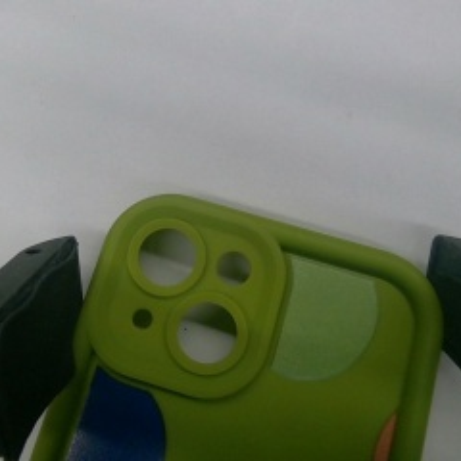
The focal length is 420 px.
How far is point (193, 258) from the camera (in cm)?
8.7
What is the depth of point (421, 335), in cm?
8.0
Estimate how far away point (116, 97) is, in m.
0.112
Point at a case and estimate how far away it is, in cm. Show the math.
Location: (344, 325)
Endpoints: (77, 328), (440, 328)
Size in the image = 440 − 77 = 363 px
Actual size ≈ 7.0 cm
Depth = focal length × actual size / size in the image = 420 × 7.0 / 363 = 8.1 cm
